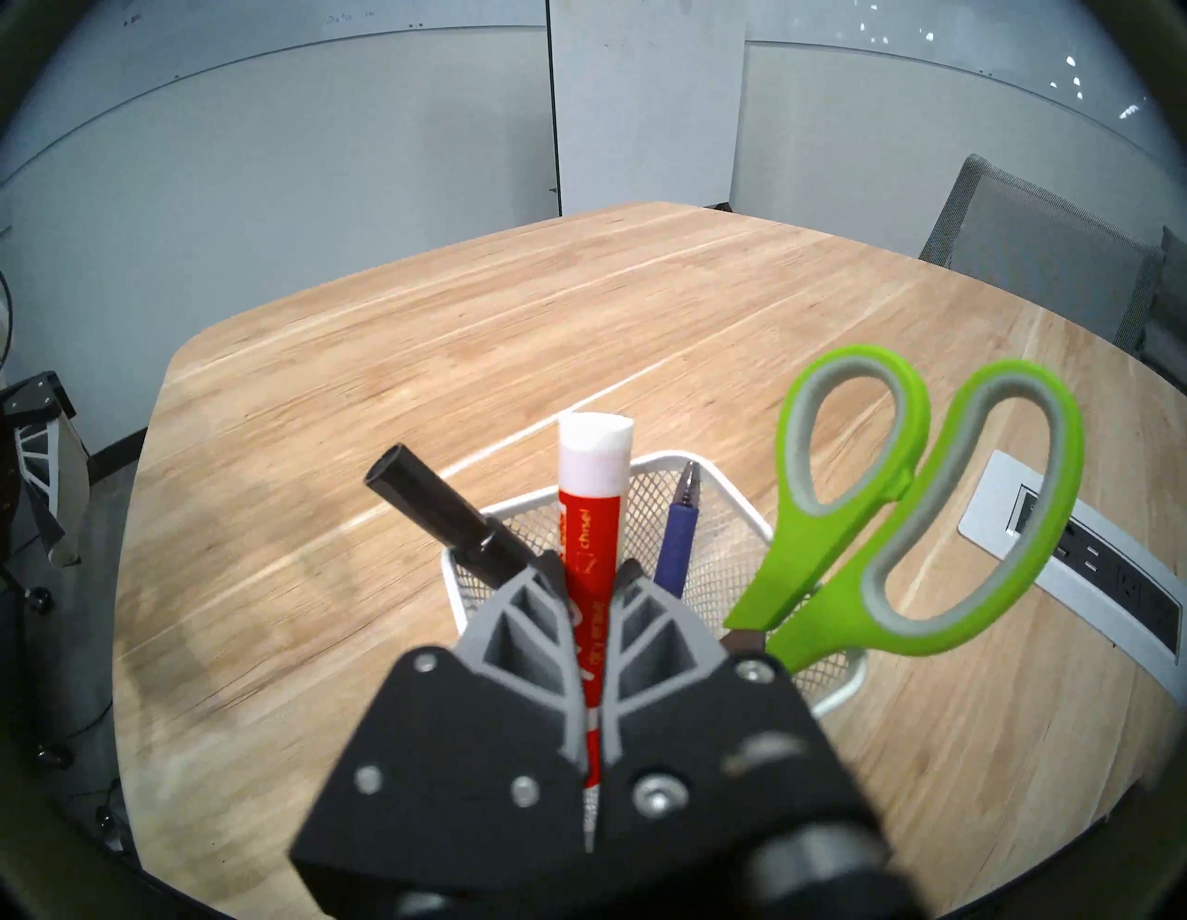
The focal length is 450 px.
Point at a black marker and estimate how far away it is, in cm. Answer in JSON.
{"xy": [442, 507], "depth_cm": 12.2}
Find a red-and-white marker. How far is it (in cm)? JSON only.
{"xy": [591, 533], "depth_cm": 10.2}
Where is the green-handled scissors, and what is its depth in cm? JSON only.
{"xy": [796, 567], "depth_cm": 11.6}
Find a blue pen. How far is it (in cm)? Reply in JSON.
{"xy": [679, 533], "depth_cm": 15.7}
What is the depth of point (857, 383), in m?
0.389
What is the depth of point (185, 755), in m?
0.169
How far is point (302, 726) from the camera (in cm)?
18.8
